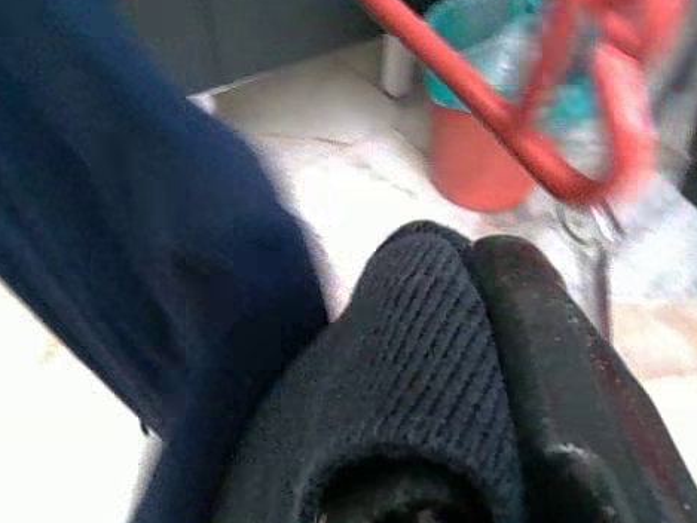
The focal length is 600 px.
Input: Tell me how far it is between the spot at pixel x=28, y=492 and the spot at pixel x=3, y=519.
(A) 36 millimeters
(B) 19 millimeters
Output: A
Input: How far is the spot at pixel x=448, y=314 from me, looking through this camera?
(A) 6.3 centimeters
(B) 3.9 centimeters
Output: A
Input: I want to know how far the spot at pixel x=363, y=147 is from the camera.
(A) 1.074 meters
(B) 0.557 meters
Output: A
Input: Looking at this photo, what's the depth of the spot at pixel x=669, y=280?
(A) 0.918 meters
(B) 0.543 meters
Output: A
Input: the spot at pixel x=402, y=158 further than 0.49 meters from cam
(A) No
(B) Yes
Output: B
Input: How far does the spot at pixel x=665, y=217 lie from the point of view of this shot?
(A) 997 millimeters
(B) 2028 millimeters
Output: A
